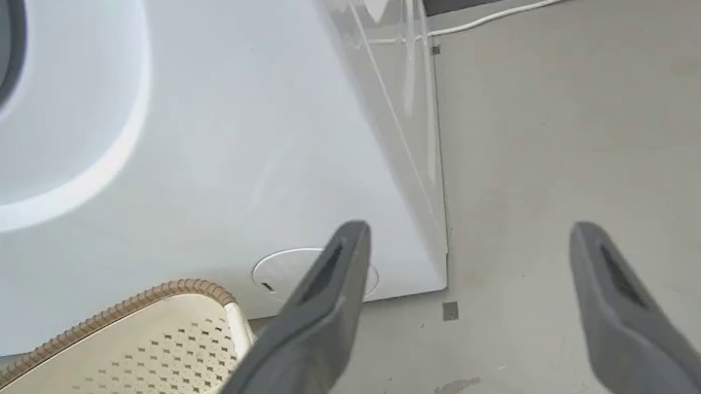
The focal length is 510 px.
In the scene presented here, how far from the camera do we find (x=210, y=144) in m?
0.351

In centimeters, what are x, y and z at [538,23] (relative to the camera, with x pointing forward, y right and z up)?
(75.0, 29.0, 27.5)

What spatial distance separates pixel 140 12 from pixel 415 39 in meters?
0.380

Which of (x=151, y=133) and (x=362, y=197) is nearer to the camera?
(x=151, y=133)

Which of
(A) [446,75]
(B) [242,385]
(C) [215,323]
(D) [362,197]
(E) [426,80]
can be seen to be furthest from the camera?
(A) [446,75]

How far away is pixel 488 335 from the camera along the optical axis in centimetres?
48.4

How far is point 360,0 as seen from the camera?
13.78 inches

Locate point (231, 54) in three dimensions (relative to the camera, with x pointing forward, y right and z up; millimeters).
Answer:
(294, -63, 78)

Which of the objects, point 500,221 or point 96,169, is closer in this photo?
point 96,169

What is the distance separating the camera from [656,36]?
25.38 inches

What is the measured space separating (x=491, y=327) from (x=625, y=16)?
1.717 ft

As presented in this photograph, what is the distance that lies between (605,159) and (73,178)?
0.524 metres

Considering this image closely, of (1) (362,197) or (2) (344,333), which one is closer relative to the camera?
(2) (344,333)

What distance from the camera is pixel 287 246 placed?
0.443 m

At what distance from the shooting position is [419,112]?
0.527m

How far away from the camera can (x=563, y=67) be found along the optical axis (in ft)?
2.206

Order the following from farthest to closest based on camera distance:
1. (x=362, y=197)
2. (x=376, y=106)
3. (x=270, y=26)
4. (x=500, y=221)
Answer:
(x=500, y=221) > (x=362, y=197) > (x=376, y=106) > (x=270, y=26)

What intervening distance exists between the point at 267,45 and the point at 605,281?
0.795ft

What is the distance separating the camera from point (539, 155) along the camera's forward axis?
598mm

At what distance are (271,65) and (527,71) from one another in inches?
19.91

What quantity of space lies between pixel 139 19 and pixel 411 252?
0.265m

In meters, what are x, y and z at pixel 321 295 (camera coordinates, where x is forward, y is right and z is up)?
(0.090, -0.005, -0.017)

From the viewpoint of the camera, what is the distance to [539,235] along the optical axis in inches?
20.96
